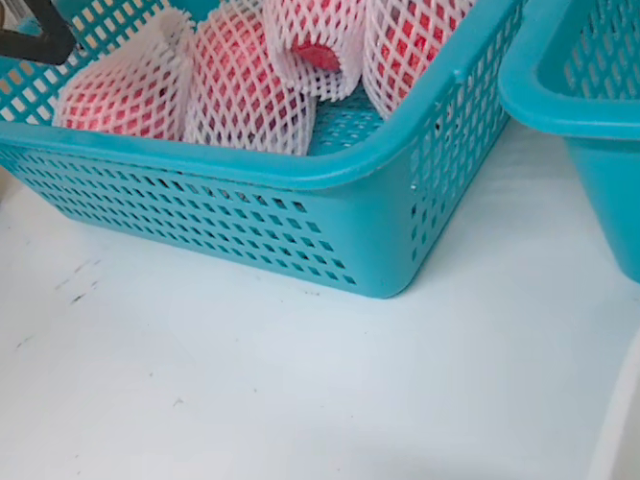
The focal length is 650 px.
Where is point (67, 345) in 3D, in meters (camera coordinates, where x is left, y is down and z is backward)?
(0.145, 0.058, -0.364)

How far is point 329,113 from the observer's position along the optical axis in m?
0.44

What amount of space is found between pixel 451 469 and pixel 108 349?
0.665 ft

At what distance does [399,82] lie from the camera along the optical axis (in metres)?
0.36

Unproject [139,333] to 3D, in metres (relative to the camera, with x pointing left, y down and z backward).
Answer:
(0.100, 0.050, -0.351)

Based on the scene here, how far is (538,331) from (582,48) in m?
0.10

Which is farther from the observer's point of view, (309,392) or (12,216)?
(12,216)

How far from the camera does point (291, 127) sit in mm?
396

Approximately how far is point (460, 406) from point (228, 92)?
0.746ft

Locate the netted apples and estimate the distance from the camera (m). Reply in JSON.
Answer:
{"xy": [241, 83], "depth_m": 0.391}

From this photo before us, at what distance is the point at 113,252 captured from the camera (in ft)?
1.36

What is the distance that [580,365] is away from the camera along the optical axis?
0.829 feet

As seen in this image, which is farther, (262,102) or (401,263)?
(262,102)

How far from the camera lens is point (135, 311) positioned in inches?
14.43

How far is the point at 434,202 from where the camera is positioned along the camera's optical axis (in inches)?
11.82

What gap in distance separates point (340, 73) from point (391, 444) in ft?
0.71

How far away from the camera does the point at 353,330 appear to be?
0.995ft

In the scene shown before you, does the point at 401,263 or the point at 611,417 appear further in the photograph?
the point at 401,263
